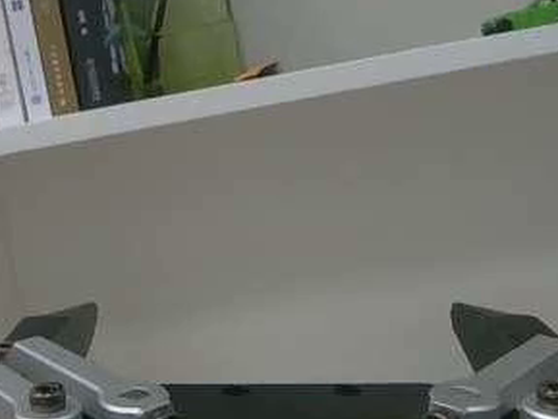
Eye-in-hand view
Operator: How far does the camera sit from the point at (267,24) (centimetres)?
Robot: It's about 71.0 centimetres away.
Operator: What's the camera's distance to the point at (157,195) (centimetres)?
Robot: Somewhere near 72.8 centimetres.
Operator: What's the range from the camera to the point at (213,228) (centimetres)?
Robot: Somewhere near 73.4 centimetres.
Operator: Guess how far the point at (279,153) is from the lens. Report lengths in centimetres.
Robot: Around 72.6 centimetres.
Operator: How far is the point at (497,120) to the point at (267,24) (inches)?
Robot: 9.3 inches or so.
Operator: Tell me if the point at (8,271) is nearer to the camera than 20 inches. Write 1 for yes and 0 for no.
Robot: 0
